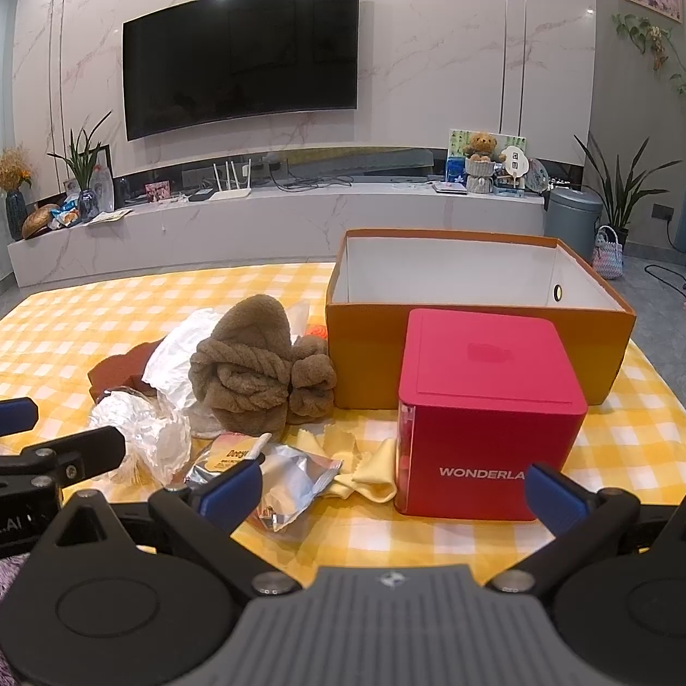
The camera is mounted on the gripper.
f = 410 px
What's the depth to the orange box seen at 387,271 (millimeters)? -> Close to 515 mm.
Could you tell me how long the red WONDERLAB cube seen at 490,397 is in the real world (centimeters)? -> Approximately 15.4 cm.
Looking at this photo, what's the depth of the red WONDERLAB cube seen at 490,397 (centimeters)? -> 23.1 cm, roughly.
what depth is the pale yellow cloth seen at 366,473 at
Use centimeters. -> Somewhere near 28.4 cm.
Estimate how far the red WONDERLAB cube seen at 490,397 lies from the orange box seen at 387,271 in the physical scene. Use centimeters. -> ~32.4 cm
